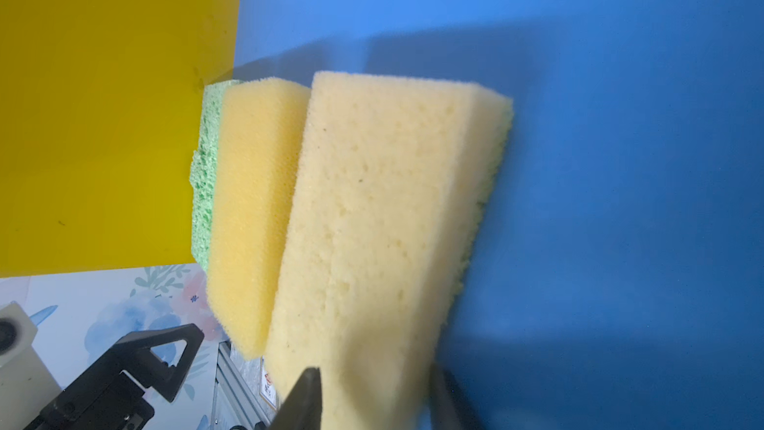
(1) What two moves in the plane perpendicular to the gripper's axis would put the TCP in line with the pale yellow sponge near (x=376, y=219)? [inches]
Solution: 0.1 in right, 1.7 in up.
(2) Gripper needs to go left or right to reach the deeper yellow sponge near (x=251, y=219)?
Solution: Left.
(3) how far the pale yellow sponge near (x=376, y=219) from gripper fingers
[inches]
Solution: 1.8 in.
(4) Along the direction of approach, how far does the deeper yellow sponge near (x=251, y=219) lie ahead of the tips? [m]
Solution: 0.061 m.
